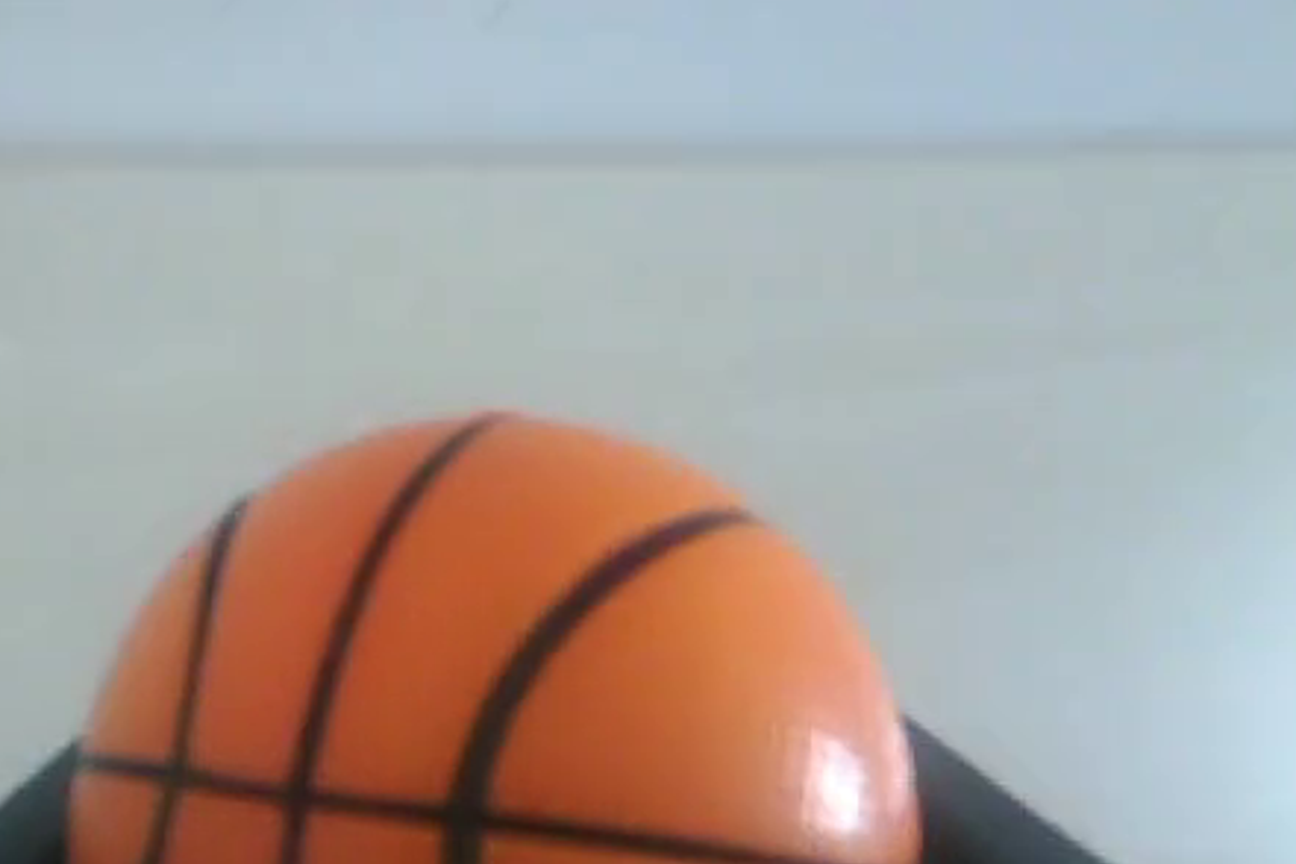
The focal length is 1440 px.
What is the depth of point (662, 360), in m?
0.331
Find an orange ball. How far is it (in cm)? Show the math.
Position in the image: (498, 815)
Edge pixels: (68, 825), (917, 844)
Span in the image = sqrt((917 - 68)^2 + (844 - 825)^2) = 849 px
Physical span: about 5.4 cm
Distance = focal length * physical span / span in the image = 1440 * 5.4 / 849 = 9.2 cm
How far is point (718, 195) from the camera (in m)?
0.350
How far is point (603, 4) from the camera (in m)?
0.283
